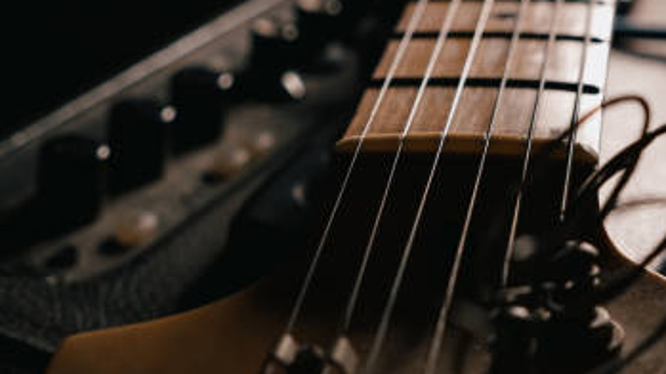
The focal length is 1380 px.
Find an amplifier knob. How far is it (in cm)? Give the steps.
Position in the image: (71, 180)
Edge pixels: (60, 231), (81, 136)
Size in pixels = √((81 - 60)² + (231 - 136)²) = 97 px
True size ≈ 2.1 cm
Depth = focal length × true size / size in pixels = 1380 × 2.1 / 97 = 29.9 cm
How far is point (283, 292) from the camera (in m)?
0.241
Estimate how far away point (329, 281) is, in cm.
24.4
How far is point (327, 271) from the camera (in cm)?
24.6
